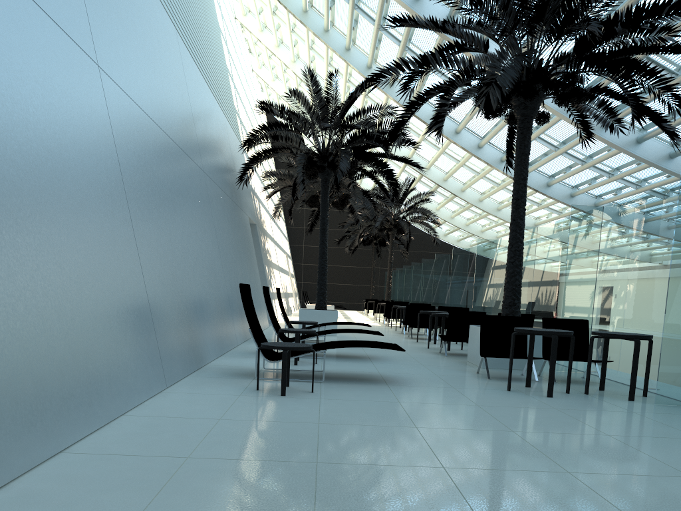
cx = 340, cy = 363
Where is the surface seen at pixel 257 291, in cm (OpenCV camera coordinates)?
(-228, -197, 1597)

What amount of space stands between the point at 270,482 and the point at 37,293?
1962mm

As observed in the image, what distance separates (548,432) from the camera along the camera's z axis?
194 inches

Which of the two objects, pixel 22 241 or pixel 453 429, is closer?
pixel 22 241

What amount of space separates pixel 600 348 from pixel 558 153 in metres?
11.1

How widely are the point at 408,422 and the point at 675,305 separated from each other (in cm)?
362

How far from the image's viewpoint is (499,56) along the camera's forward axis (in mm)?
7805

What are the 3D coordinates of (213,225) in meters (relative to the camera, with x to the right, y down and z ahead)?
(-2.36, -2.57, 10.79)

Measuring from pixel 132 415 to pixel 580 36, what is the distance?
8.78 m

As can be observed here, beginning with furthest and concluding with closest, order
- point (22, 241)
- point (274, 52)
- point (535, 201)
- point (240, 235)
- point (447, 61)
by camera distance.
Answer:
point (274, 52) > point (535, 201) > point (240, 235) > point (447, 61) > point (22, 241)

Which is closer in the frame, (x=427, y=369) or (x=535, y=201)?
(x=427, y=369)

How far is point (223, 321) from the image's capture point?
1010 cm

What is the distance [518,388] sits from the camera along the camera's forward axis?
739 centimetres

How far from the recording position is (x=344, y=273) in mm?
39715

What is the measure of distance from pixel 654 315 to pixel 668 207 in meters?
1.38

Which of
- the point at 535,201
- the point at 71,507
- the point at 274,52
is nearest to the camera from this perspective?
the point at 71,507

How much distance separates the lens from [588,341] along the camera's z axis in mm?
8644

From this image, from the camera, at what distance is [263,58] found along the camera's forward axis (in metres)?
31.0

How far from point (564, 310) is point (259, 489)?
295 inches

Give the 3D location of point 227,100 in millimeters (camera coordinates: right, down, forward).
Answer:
(-3268, -7586, 16711)

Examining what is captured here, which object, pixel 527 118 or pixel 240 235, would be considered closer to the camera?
pixel 527 118

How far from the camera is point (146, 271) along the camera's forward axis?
614cm

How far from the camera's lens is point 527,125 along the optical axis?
9439 mm
